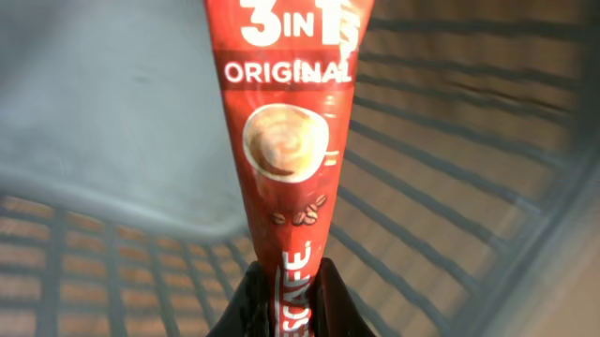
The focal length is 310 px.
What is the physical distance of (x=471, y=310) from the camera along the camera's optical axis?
8.58 inches

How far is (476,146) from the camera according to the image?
0.242 metres

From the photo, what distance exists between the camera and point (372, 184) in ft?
0.953

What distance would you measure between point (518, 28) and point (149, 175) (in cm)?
27.9

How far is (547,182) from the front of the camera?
212 mm

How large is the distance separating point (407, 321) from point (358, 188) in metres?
0.121

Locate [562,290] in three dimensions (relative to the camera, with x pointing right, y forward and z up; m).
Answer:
(0.174, 0.201, -0.081)

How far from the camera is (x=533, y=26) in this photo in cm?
15.0

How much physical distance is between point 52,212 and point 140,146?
0.076 metres

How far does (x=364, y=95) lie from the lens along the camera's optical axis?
307 millimetres

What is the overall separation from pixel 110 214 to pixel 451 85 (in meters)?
0.288

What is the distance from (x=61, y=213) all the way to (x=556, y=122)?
34.9 cm

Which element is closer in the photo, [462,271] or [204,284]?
[462,271]

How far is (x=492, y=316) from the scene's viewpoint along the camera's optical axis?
0.692 ft

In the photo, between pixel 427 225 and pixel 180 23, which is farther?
pixel 427 225

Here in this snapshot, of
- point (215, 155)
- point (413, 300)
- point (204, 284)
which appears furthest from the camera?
point (215, 155)

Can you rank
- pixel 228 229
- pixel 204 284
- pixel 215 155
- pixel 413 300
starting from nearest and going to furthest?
pixel 413 300 < pixel 204 284 < pixel 215 155 < pixel 228 229

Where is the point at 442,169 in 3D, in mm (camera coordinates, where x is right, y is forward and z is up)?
(121, 257, 0)

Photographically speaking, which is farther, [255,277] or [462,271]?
[462,271]

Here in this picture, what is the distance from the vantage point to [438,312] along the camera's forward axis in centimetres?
22.8

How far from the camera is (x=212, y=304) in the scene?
9.75 inches

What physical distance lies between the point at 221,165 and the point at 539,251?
0.885 ft

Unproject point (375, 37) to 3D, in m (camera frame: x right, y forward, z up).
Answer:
(0.056, 0.227, 0.099)
